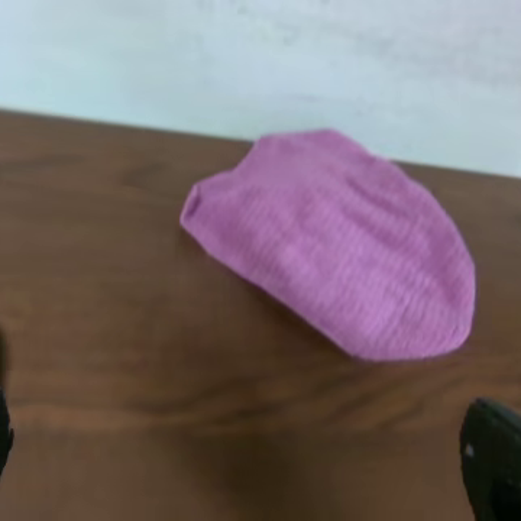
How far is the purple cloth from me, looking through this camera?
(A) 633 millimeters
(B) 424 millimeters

(B)

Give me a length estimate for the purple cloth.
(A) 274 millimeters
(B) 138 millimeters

(A)

